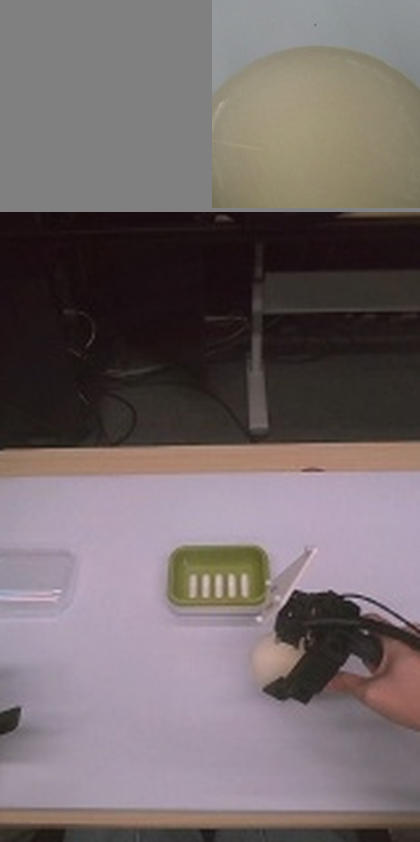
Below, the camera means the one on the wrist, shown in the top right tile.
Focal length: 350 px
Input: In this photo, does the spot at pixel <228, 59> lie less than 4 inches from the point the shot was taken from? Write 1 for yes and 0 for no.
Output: 0
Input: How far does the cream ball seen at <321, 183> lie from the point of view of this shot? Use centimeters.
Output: Depth: 7.1 centimeters.
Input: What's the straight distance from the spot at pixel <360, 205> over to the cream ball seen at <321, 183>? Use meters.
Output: I'd say 0.009 meters.
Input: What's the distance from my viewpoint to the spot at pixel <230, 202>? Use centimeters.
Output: Close to 7.1 centimeters.
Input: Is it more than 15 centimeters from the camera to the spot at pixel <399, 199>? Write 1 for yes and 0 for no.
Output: 0
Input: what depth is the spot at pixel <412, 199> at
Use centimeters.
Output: 7.4 centimeters from the camera.
